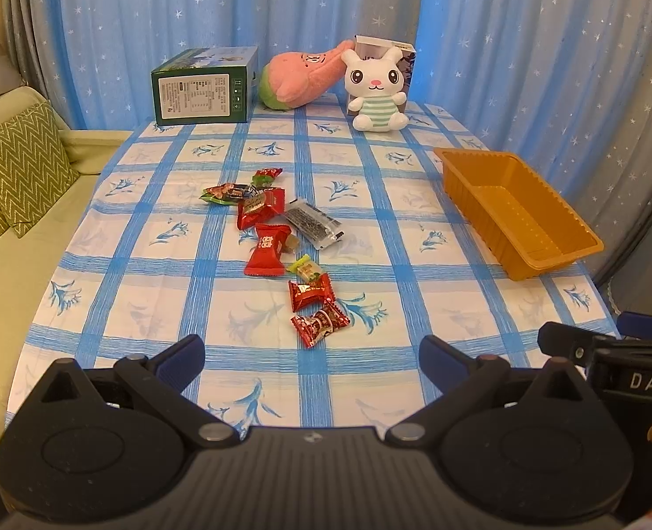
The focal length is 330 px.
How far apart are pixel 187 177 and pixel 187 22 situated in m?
0.686

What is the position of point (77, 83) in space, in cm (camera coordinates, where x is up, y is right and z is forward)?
(74.0, -100.7, 89.5)

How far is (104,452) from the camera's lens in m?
0.045

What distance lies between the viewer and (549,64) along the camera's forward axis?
64.5cm

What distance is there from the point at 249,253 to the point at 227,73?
0.407 meters

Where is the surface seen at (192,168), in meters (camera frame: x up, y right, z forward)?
(0.161, -0.222, 0.499)

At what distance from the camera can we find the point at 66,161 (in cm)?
92.3

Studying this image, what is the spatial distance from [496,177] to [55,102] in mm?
1618

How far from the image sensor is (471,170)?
21.15 inches

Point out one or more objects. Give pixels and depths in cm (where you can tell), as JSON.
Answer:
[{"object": "larger red packet", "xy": [268, 249], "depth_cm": 36.2}, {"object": "green box", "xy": [202, 87], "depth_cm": 55.9}, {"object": "white rabbit plush", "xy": [376, 91], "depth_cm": 59.2}, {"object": "grey-and-clear packet", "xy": [314, 224]}, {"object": "empty orange plastic tray", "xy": [541, 248], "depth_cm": 46.4}, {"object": "zigzag cushion", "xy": [17, 173]}]

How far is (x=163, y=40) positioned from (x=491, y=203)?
3.526 ft

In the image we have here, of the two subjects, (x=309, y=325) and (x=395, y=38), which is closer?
(x=309, y=325)

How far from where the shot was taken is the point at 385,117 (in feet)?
2.036

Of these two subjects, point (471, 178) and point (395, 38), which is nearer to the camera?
point (471, 178)

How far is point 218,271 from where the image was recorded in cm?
36.6

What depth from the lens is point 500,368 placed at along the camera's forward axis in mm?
84

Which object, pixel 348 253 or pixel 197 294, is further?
pixel 348 253

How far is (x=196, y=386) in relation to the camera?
0.271m
